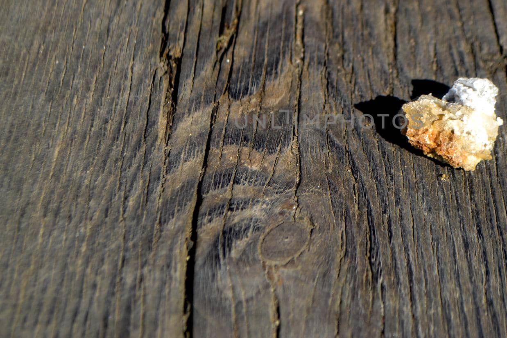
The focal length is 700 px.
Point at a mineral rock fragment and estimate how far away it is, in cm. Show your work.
Position in the image: (456, 123)
Endpoints: (408, 138), (494, 112)
Size in the image = √((494 - 408)² + (138 - 112)²) = 90 px
Actual size ≈ 2.6 cm
Distance from the camera = focal length × actual size / size in the image = 700 × 2.6 / 90 = 20.2 cm
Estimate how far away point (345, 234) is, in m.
0.186
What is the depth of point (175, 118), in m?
0.203
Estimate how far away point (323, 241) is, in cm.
18.5
